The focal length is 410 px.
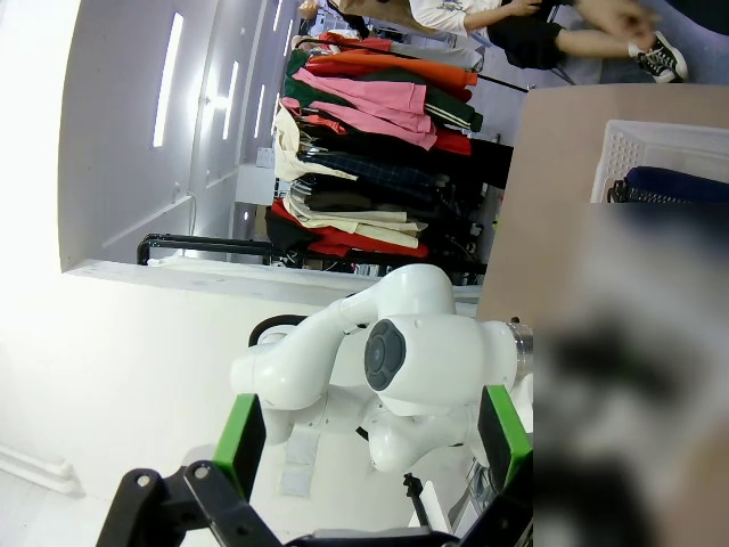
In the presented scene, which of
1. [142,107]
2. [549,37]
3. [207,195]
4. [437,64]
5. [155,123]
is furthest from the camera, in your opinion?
[207,195]

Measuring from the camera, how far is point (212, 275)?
2051 millimetres

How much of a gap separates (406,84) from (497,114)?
4.548ft

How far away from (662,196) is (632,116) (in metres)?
0.202

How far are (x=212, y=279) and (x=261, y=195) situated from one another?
156.25 inches

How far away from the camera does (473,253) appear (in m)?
3.095

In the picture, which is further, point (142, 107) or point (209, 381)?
point (142, 107)

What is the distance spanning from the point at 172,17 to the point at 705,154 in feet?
10.839

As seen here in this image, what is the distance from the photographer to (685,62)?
972 mm

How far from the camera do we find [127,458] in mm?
2111

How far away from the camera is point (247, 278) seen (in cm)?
207.7

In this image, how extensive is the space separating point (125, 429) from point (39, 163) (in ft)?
5.123

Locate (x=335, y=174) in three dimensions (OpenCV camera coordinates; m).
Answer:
(-0.153, -0.481, 1.819)

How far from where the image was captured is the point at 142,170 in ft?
8.674

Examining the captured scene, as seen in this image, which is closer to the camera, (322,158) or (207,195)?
(322,158)

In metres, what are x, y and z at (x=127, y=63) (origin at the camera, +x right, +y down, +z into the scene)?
(-1.500, -1.351, 1.995)

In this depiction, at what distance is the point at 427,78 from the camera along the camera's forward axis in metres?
1.636

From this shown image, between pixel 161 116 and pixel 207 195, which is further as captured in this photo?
pixel 207 195

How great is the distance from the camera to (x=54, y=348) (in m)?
1.857

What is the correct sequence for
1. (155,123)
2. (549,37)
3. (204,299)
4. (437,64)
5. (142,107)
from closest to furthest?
(549,37)
(437,64)
(204,299)
(142,107)
(155,123)

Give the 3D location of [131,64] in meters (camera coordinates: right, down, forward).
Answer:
(-1.508, -1.378, 2.060)

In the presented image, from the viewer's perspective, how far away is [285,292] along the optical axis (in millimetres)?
1961

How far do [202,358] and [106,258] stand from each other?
1.090m
